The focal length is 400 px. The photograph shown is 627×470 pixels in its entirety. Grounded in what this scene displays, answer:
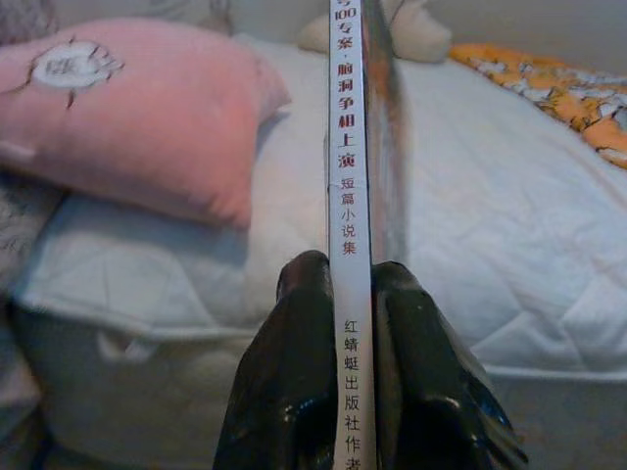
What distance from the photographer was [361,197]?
0.292ft

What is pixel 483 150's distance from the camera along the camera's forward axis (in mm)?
634

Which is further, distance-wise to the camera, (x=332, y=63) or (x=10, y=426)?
(x=10, y=426)

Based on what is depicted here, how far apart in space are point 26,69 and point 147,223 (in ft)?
0.526

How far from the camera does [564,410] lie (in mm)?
426

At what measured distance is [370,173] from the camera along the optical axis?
0.097 m

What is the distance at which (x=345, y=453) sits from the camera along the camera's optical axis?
76 mm

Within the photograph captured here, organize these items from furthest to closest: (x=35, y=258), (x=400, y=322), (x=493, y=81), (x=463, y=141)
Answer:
(x=493, y=81) → (x=463, y=141) → (x=35, y=258) → (x=400, y=322)

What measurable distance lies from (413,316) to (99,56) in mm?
413

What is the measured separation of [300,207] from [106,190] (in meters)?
0.185

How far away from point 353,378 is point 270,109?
1.723 feet

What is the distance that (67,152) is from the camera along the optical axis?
30.9cm

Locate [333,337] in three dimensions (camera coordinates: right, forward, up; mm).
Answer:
(3, 68, -17)

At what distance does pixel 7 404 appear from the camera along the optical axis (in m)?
0.354

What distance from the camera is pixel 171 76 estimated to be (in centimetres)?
37.8

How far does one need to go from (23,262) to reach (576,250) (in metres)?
0.543

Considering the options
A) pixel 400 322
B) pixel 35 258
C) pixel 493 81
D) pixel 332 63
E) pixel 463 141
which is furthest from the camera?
pixel 493 81

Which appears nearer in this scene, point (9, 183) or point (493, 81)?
point (9, 183)

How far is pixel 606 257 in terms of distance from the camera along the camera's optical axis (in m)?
0.437

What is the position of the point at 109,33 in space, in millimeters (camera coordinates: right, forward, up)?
(-216, 407, 210)

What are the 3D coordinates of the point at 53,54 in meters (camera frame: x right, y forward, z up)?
(-0.239, 0.356, 0.164)

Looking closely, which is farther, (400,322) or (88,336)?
(88,336)

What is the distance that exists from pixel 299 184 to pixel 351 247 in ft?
1.272
